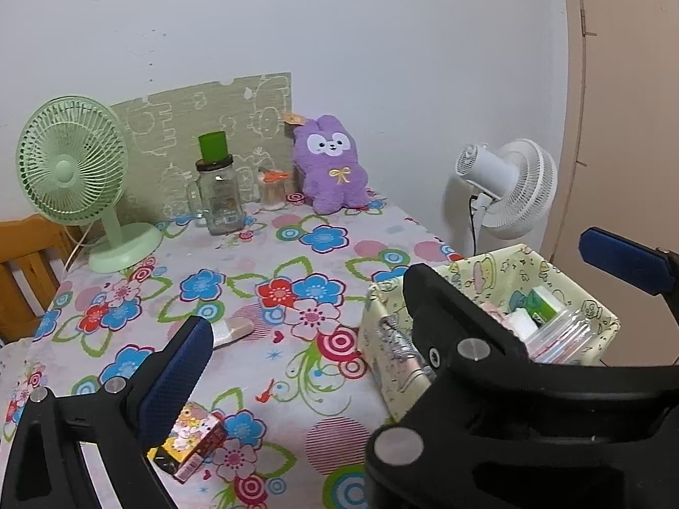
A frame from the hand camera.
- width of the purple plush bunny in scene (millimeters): 118
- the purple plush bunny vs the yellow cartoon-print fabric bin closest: yellow cartoon-print fabric bin
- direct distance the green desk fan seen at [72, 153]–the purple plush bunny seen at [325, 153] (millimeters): 469
